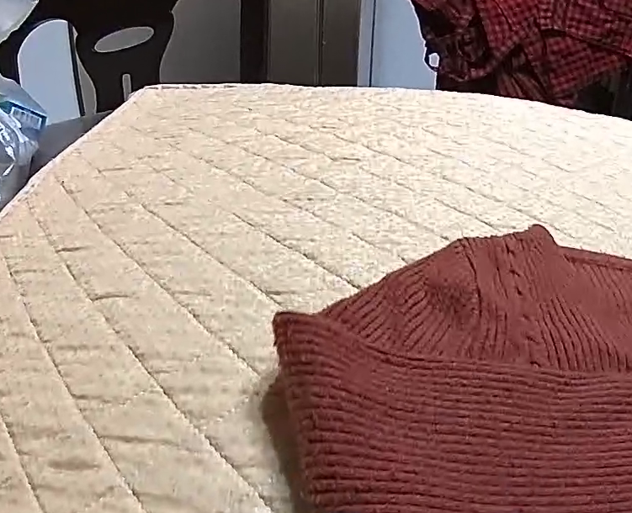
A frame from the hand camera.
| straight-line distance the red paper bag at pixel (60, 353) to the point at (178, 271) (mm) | Not in frame |
